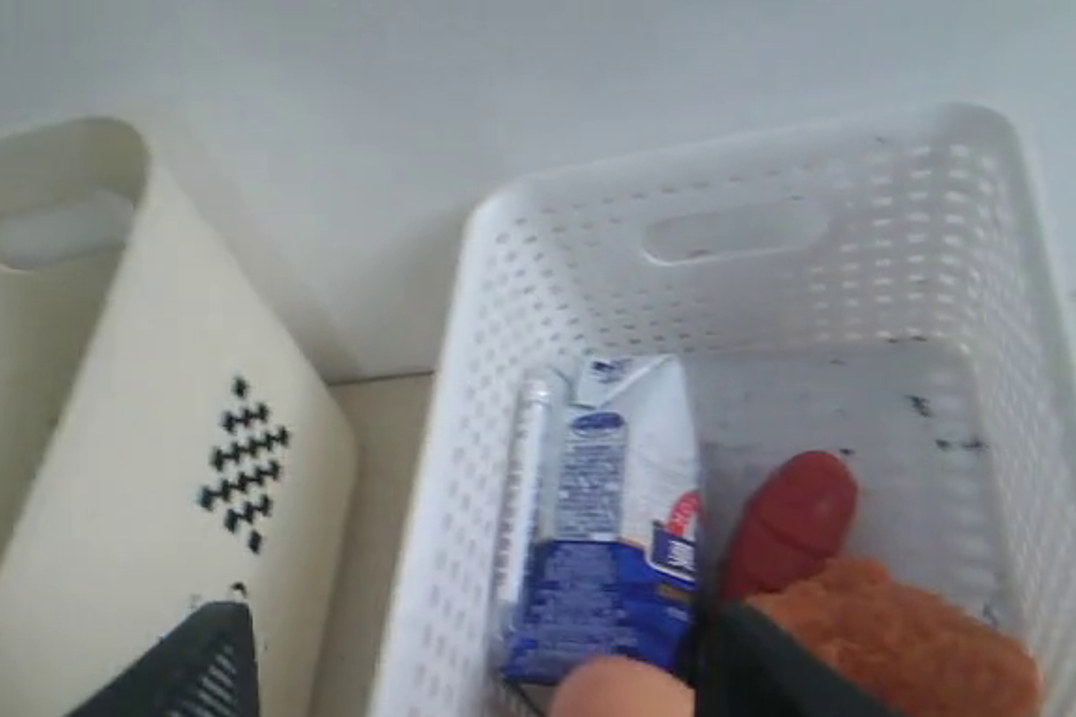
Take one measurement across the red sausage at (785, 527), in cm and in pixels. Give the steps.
Physical size: about 2.8 cm
Opposite edges: (743, 509), (841, 551)
Size in pixels = sqrt((841 - 743)^2 + (551 - 509)^2) = 107 px
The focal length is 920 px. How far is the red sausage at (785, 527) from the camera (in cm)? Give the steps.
Distance = focal length * physical size / size in pixels = 920 * 2.8 / 107 = 24.1 cm
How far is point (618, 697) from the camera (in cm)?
20.6
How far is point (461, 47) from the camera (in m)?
0.249
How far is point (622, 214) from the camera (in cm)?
27.9
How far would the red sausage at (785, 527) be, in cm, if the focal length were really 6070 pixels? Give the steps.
Distance = focal length * physical size / size in pixels = 6070 * 2.8 / 107 = 158.8 cm
